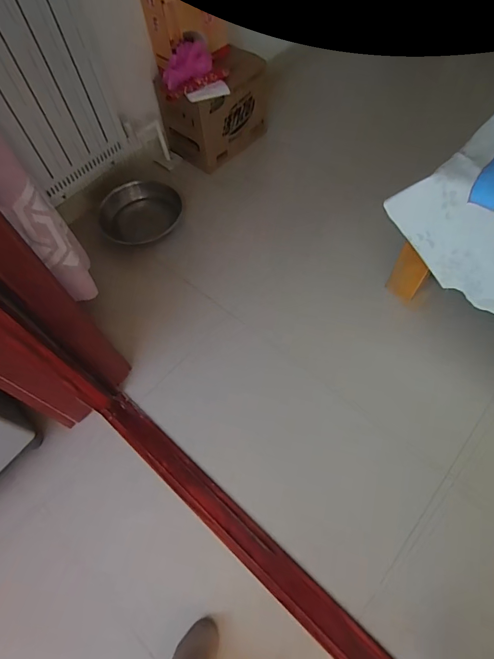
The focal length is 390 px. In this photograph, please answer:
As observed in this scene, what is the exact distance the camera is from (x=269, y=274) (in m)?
1.548

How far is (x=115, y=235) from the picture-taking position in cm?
153.4

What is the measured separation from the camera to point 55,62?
45.68 inches

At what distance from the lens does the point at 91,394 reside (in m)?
1.112

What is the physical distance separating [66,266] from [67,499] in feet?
2.860

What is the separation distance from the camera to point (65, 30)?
115.0 cm

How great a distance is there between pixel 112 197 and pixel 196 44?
632mm

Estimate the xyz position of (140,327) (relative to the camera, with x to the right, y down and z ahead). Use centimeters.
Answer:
(-38.4, -0.6, 139.0)

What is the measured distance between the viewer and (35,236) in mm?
1043

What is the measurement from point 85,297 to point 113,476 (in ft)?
2.428

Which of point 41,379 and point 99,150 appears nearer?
point 41,379

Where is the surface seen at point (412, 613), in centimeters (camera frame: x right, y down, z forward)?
(43.2, 74.0, 101.0)

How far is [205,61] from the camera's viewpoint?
1432 mm

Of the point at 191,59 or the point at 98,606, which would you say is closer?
the point at 191,59

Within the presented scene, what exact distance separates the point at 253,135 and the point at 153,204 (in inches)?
22.63

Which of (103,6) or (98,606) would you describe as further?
(98,606)

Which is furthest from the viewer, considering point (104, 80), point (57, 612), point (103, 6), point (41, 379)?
point (57, 612)

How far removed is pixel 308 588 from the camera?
0.921 metres

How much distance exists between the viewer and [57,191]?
139.6cm

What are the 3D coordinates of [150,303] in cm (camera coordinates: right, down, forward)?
(-36.1, -9.8, 145.2)

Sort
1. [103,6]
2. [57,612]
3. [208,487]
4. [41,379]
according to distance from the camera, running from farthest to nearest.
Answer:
[57,612], [103,6], [208,487], [41,379]

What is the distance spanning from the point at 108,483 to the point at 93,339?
76.1 cm

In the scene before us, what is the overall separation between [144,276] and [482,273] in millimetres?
1129
